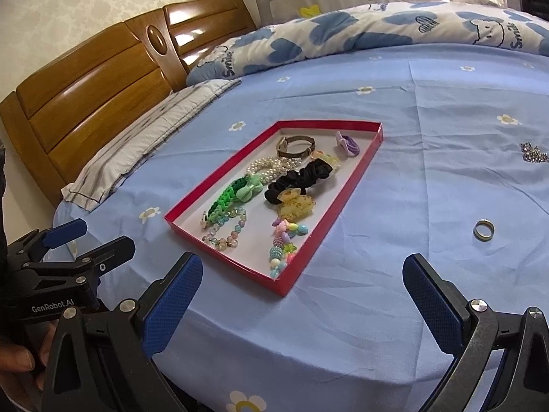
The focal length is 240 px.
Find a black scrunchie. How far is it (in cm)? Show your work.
Pixel: (316, 169)
Edge pixels: (265, 196), (331, 167)
Size in pixels = √((331 - 265)² + (196 - 167)²) = 72 px
Real size ≈ 9.1 cm
Distance from the camera = focal length · real size / size in pixels = 240 · 9.1 / 72 = 30.3 cm
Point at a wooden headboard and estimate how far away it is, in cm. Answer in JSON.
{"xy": [112, 89], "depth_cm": 76.4}
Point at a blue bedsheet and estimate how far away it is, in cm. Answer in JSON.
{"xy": [346, 349], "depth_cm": 14.3}
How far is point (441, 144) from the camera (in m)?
0.308
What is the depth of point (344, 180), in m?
0.307
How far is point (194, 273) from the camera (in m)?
0.099
